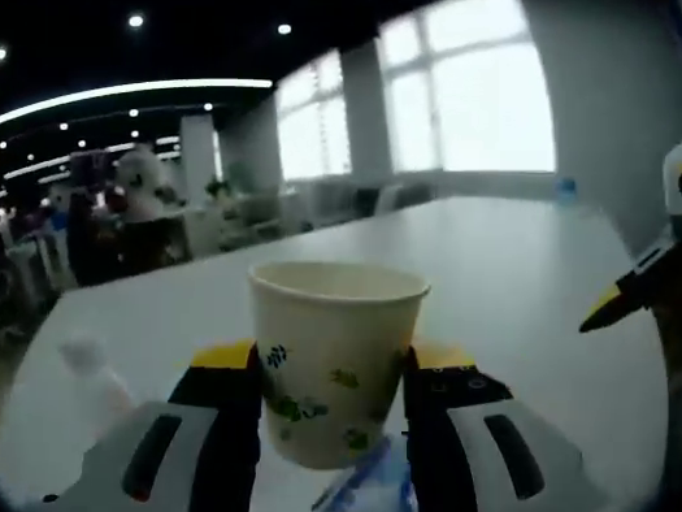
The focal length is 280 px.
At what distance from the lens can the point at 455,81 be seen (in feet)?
6.589

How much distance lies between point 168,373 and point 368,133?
311.0 cm

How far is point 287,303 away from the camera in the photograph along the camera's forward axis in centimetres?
7.7

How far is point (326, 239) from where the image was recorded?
1028 millimetres

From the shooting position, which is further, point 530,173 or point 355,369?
point 530,173

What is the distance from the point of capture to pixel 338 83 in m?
3.040

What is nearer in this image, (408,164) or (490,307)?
(490,307)

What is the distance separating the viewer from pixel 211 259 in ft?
2.882

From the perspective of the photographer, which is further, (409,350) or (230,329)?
(230,329)

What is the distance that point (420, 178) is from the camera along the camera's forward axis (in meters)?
2.637

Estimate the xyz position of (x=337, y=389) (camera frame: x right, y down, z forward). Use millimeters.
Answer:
(-1, 43, 81)

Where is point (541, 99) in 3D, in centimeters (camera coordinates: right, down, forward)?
(162.4, -117.5, 148.9)

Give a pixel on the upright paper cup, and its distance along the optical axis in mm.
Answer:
(334, 359), 78 mm

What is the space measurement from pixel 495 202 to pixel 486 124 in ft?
3.031

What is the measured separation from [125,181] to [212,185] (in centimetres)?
140.0

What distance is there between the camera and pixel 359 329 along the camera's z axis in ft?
0.251

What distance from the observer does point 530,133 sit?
5.512ft

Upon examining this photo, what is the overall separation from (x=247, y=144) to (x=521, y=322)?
18.961 feet
